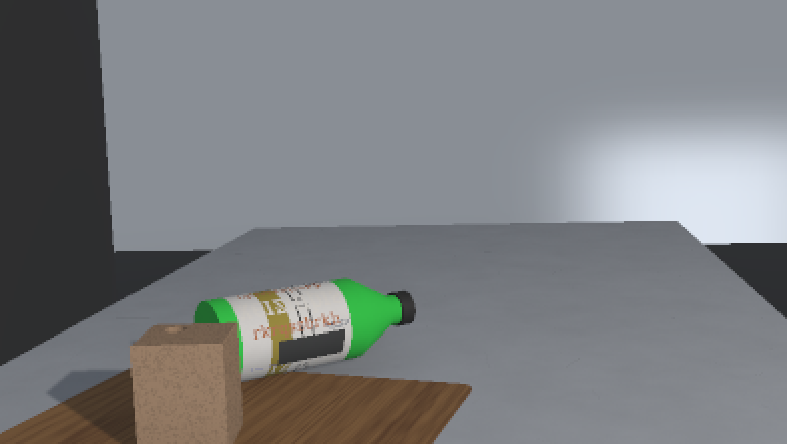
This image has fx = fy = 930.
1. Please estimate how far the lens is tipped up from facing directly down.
82 deg
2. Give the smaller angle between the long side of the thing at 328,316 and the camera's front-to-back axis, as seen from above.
58 deg
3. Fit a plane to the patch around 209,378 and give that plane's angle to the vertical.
0 deg
